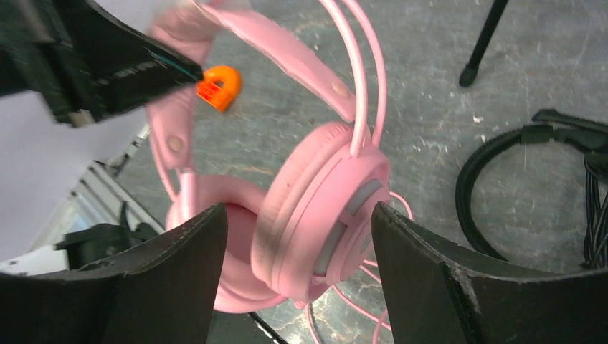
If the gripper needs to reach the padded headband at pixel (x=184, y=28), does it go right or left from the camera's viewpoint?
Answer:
left
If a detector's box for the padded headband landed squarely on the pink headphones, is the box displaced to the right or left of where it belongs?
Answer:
right
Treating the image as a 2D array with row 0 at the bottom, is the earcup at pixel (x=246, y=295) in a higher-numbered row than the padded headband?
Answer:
no
